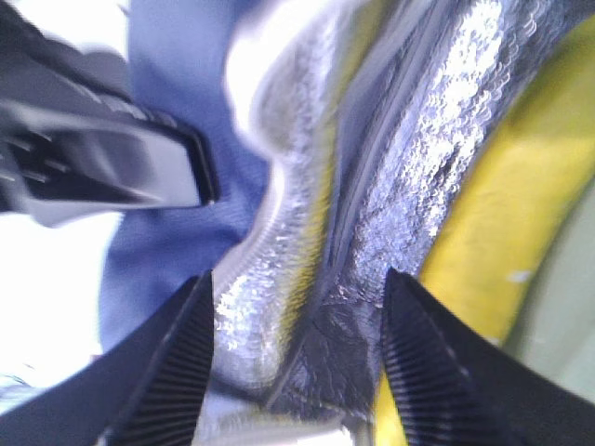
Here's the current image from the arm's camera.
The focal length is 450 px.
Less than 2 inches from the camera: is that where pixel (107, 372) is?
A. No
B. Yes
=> A. No
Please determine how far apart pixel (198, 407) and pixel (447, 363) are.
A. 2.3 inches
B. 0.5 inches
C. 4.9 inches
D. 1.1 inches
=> A. 2.3 inches
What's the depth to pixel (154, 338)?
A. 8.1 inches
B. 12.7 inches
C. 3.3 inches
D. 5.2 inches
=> C. 3.3 inches
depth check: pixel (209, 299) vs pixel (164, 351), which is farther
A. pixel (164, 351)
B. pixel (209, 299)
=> B. pixel (209, 299)
